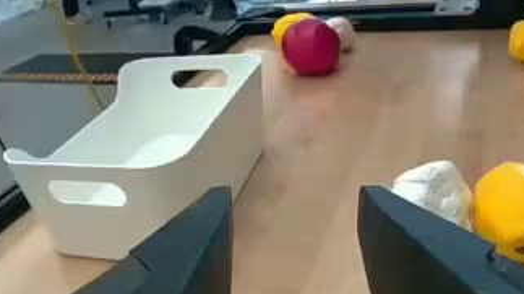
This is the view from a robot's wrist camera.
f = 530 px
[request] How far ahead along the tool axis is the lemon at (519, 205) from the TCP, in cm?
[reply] Looking down the gripper's axis, the fingertips are behind the lemon at (519, 205) by 16.4 centimetres.
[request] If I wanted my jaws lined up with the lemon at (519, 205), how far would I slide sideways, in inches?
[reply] Seen from the wrist camera, the lemon at (519, 205) is offset from the fingertips by 5.5 inches to the right.
